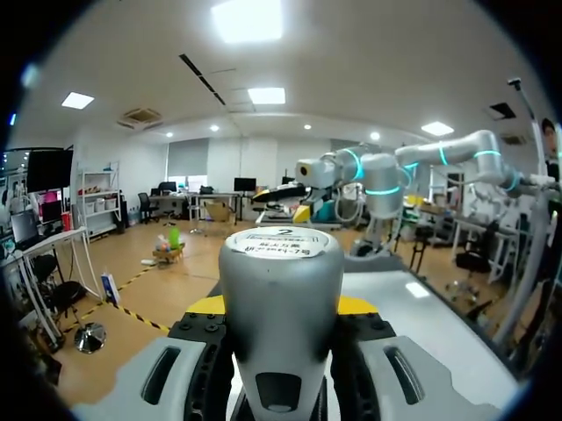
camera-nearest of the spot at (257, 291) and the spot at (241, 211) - the spot at (257, 291)
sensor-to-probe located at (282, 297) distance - 6 centimeters
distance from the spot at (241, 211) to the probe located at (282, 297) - 511 centimeters
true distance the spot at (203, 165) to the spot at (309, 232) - 557 centimeters
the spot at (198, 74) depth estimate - 176 centimeters
